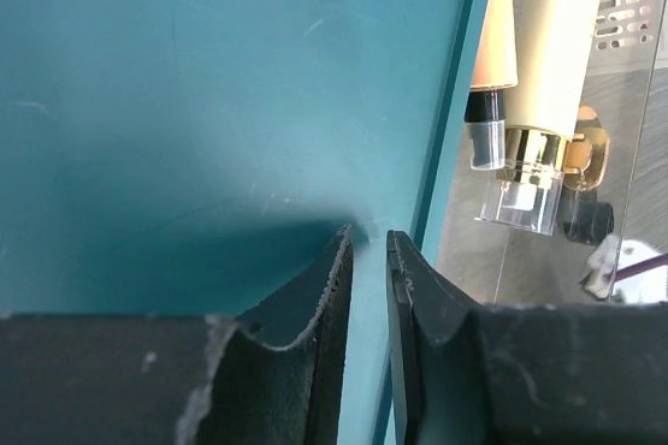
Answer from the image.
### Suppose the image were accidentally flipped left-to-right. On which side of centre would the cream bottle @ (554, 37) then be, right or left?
left

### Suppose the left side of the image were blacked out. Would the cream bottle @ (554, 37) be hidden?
no

